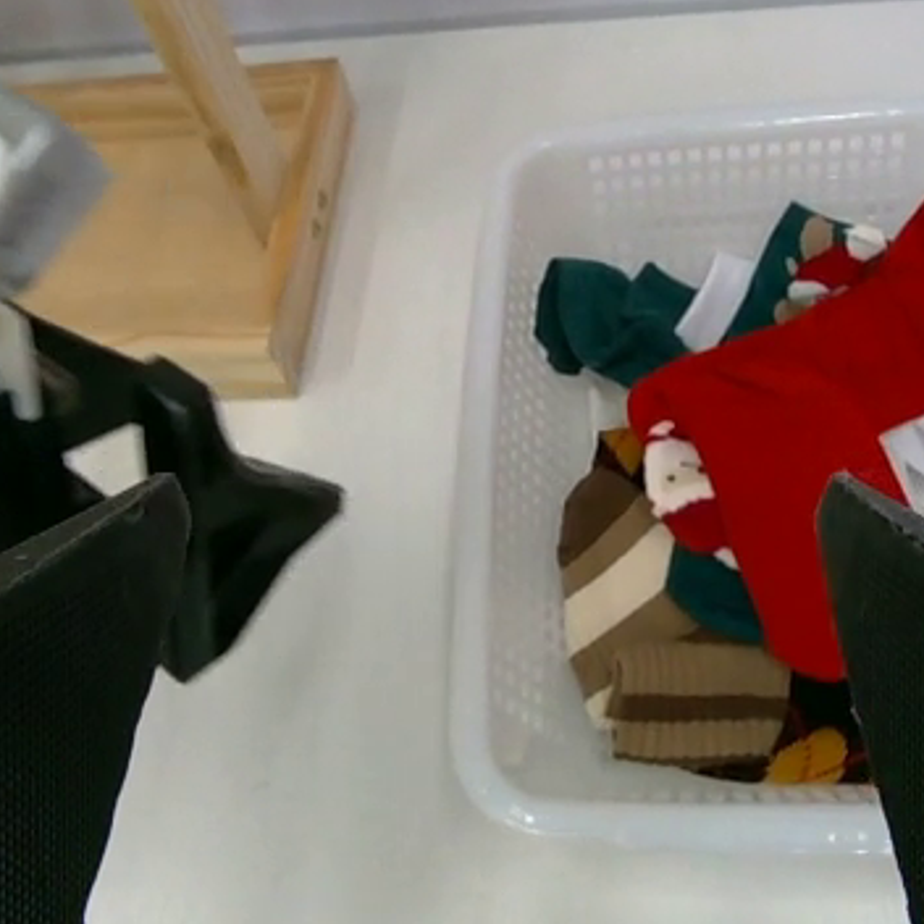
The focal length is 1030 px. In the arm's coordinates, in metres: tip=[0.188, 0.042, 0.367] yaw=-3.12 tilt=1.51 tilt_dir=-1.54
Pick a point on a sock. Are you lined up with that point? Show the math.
Sock: at (746, 423)
Spot straight below the gripper: (623, 847)
Gap right in the image ≈ 0.065 m
Gap up in the image ≈ 0.170 m
Image right, in the arm's axes = (cos(yaw), sin(yaw)) = (cos(-3.12), sin(-3.12)) = (-1.000, -0.022)
Image up, in the arm's axes = (-sin(yaw), cos(yaw)) = (0.022, -1.000)
Move = gap right · image right + gap up · image up = 0.065 · (-1.000, -0.022) + 0.170 · (0.022, -1.000) = (-0.061, -0.171) m
Target = tip + move = (0.188, 0.042) + (-0.061, -0.171) = (0.127, -0.129) m
Distance to move = √((-0.061)² + (-0.171)²) = 0.182 m
Lined up (within 0.02 m)? 0.182 ≥ 0.02, so no
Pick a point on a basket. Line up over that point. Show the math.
Basket: at (670, 190)
Spot straight below the gripper: (623, 847)
Gap right in the image ≈ 0.045 m
Gap up in the image ≈ 0.330 m
Image right, in the arm's axes = (cos(yaw), sin(yaw)) = (cos(-3.12), sin(-3.12)) = (-1.000, -0.022)
Image up, in the arm's axes = (-sin(yaw), cos(yaw)) = (0.022, -1.000)
Move = gap right · image right + gap up · image up = 0.045 · (-1.000, -0.022) + 0.330 · (0.022, -1.000) = (-0.038, -0.331) m
Target = tip + move = (0.188, 0.042) + (-0.038, -0.331) = (0.150, -0.289) m
Distance to move = √((-0.038)² + (-0.331)²) = 0.333 m
Lined up to begin with (within 0.02 m)? 0.333 ≥ 0.02, so no
